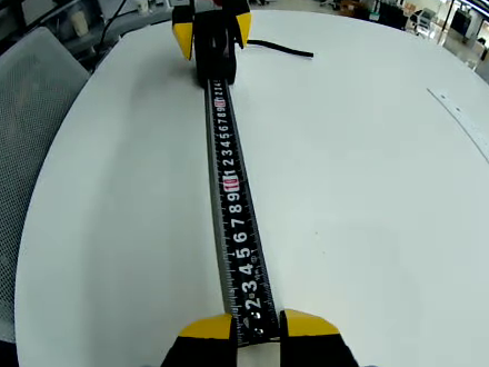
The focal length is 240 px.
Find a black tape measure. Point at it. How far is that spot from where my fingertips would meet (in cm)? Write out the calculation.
Where the fingertips would meet: pixel (268, 309), depth ≈ 12.5 cm
Black tape measure: pixel (241, 261), depth ≈ 13.1 cm
Ahead = object depth - fingertip depth = 13.1 - 12.5 = 0.6 cm
Right of the fingertips ≈ -1.6 cm
Down from the fingertips ≈ -2.8 cm
Total distance = sqrt(ahead^2 + right^2 + down^2) = sqrt(0.6^2 + (-1.6)^2 + (-2.8)^2) = 3.3 cm
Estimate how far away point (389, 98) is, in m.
0.262
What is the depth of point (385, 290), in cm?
13.7
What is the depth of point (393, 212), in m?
0.169
